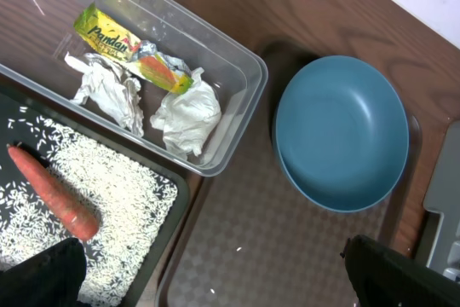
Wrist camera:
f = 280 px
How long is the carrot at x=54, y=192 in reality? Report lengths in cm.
Approximately 12.8 cm
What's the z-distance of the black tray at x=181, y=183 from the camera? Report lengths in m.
Approximately 0.345 m
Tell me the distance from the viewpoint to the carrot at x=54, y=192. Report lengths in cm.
Approximately 29.1 cm
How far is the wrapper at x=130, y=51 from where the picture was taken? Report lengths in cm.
Approximately 31.4 cm
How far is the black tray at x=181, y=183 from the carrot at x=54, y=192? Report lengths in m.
Approximately 0.140 m
